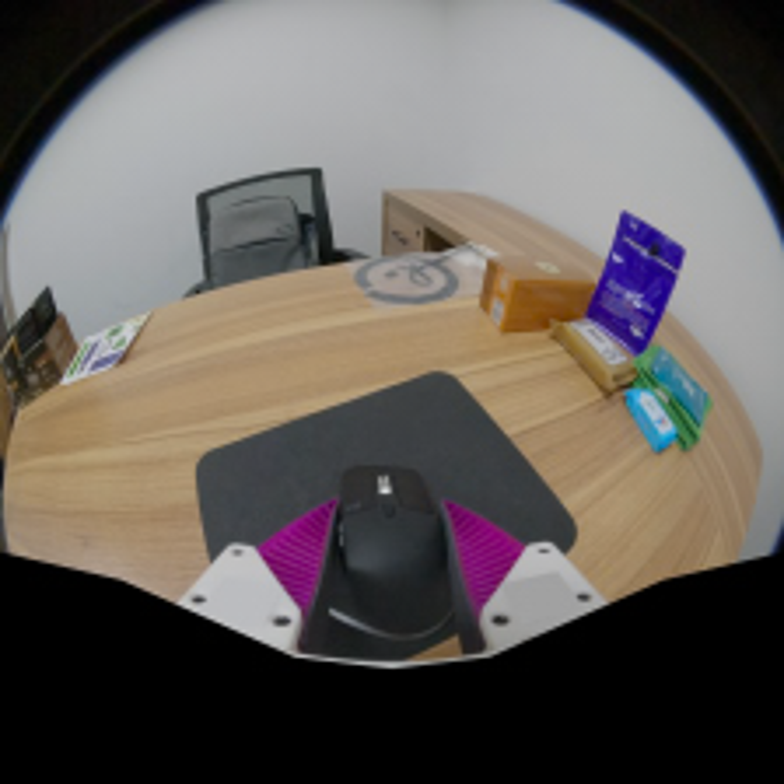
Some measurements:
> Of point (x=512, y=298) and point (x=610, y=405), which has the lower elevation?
point (x=610, y=405)
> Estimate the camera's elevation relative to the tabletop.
0.206 meters
